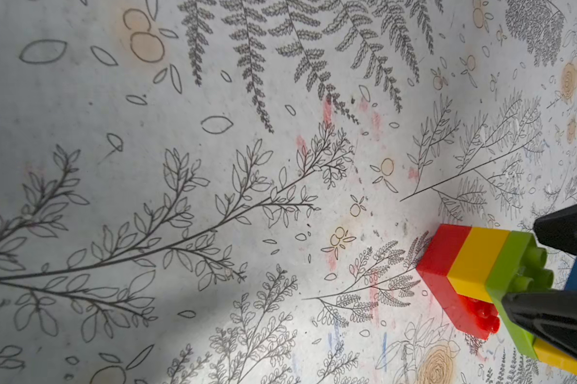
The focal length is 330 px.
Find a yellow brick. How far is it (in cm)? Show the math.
Pixel: (476, 259)
Endpoints: (467, 296), (484, 228)
Size in the image = √((484 − 467)² + (296 − 228)²) = 70 px
True size ≈ 3.3 cm
Distance = focal length × true size ÷ size in the image = 330 × 3.3 ÷ 70 = 15.6 cm
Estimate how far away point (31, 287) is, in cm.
8.6
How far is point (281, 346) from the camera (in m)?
0.134
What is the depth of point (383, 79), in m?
0.150
